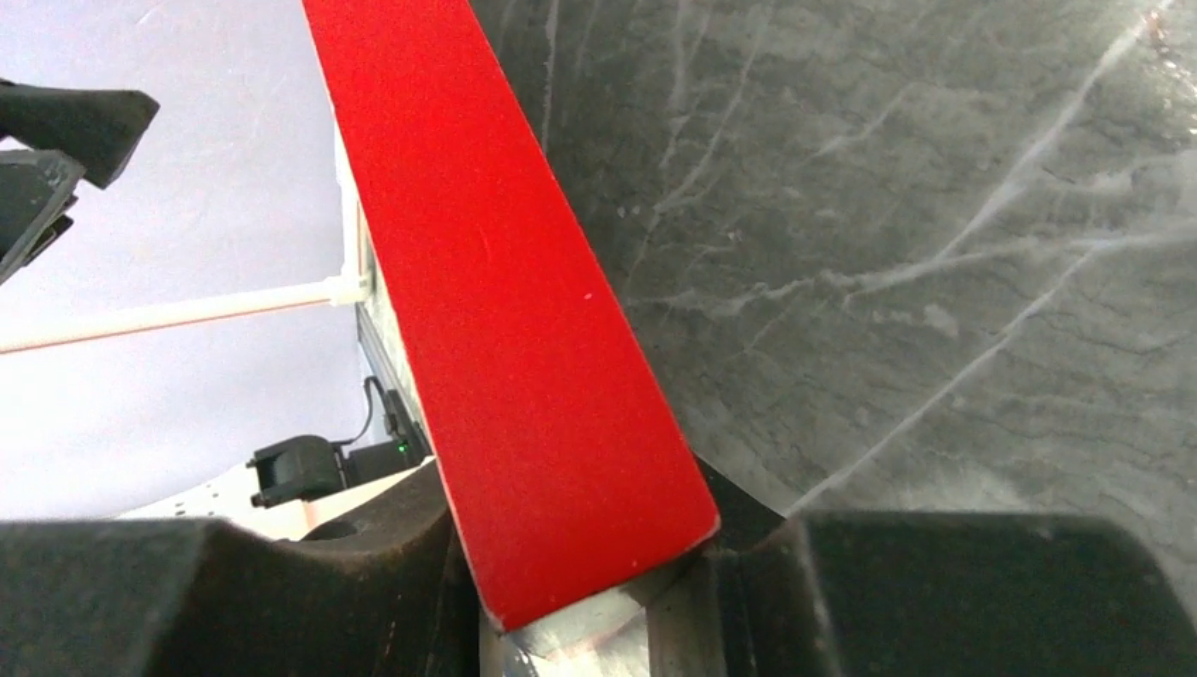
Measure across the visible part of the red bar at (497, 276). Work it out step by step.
True span ≈ 2.8 cm
Edge pixels: (400, 319), (585, 238)
Span in pixels = √((585 − 400)² + (319 − 238)²) = 202 px
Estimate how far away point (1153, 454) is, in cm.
10.6
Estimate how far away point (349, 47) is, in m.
0.11
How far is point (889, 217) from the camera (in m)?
0.14
